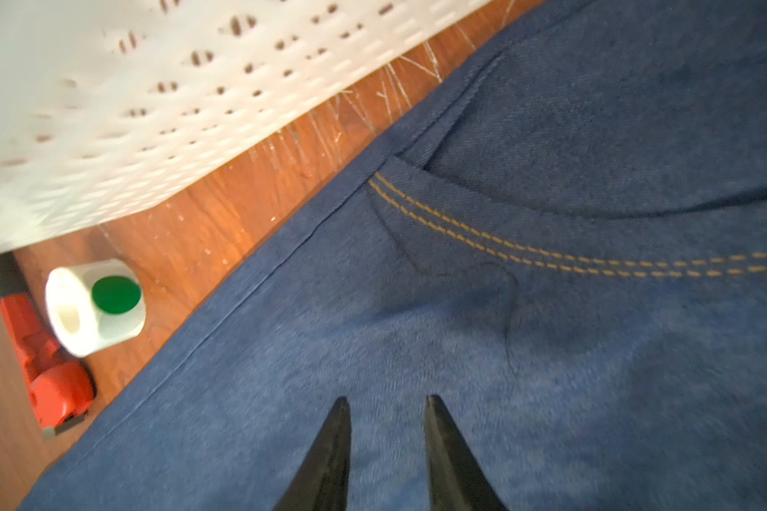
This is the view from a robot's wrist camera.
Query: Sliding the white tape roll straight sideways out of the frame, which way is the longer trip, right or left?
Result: Right
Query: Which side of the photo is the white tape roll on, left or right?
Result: Left
